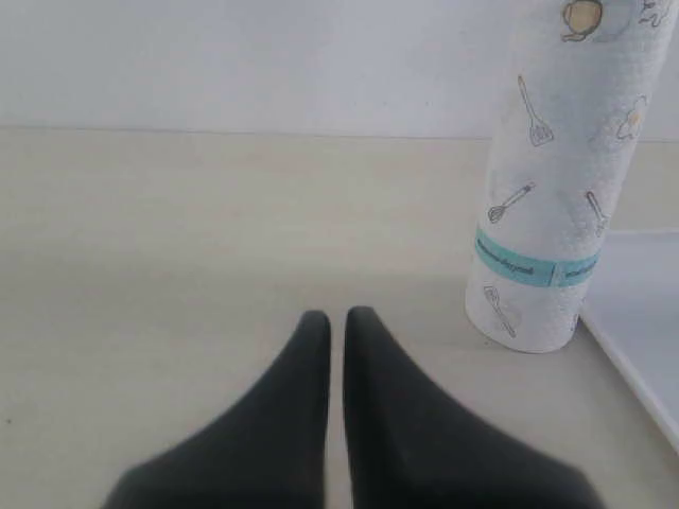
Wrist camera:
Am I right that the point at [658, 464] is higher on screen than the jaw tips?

No.

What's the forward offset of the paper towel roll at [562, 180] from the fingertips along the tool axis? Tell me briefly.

18.5 centimetres along the approach axis.

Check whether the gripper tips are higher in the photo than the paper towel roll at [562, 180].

No.

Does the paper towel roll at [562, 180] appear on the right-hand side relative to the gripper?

Yes

